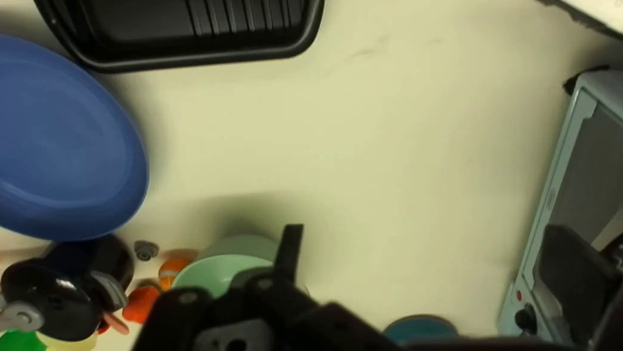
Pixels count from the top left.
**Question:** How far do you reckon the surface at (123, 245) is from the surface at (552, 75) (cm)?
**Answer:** approximately 54.8 cm

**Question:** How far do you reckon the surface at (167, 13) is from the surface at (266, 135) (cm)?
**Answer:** approximately 15.1 cm

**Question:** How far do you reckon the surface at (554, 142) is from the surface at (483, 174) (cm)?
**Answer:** approximately 8.3 cm

